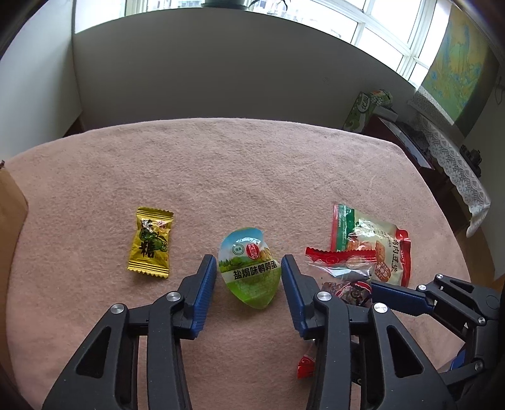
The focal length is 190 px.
The green quail-egg pack at (251, 271) measures 3.2 centimetres across.
Measured from the camera, the farther of the pink cloth at (252, 164) and the green quail-egg pack at (251, 271) is the pink cloth.
